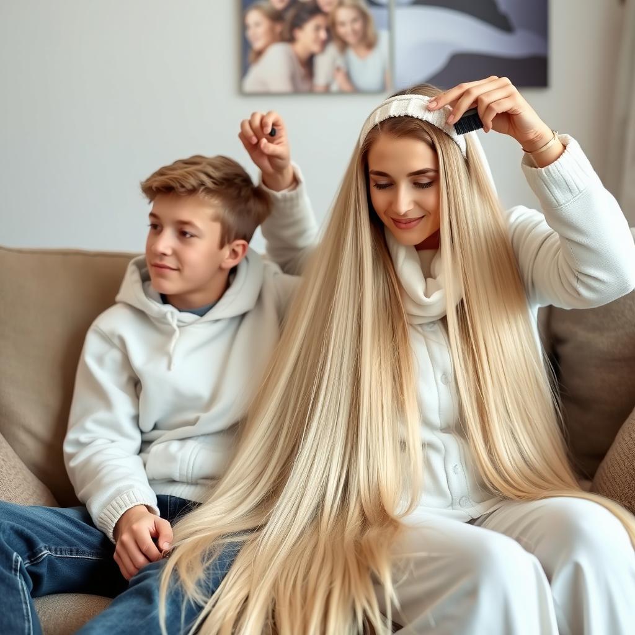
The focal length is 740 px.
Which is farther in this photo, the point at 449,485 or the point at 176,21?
the point at 176,21

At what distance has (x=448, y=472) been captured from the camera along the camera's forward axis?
3.88 feet

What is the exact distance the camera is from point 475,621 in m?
0.91

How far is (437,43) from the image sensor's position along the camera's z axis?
1929 millimetres

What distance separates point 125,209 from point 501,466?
1306 mm

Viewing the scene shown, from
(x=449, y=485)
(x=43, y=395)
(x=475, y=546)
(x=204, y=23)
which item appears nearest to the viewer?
(x=475, y=546)

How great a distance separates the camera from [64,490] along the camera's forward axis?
140 centimetres

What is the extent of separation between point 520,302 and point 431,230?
0.63ft

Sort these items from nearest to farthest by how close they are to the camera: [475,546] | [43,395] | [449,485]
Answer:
[475,546] < [449,485] < [43,395]

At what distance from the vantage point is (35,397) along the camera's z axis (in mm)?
1411

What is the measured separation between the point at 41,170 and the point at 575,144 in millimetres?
1464

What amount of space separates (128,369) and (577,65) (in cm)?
141

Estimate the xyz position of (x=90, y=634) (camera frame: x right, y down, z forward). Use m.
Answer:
(-0.27, 0.38, 0.88)

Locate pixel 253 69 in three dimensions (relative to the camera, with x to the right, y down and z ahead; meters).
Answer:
(-0.17, -0.65, 1.94)

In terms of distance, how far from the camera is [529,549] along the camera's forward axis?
1034 millimetres

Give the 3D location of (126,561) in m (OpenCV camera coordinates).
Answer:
(-0.29, 0.37, 1.13)

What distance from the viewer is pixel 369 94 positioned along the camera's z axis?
1.95 metres

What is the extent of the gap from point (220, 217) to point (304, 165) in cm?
70

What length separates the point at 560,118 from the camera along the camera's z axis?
77.1 inches

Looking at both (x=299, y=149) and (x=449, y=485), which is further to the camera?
(x=299, y=149)

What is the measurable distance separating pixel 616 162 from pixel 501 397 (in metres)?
1.01

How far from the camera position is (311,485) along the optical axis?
115cm
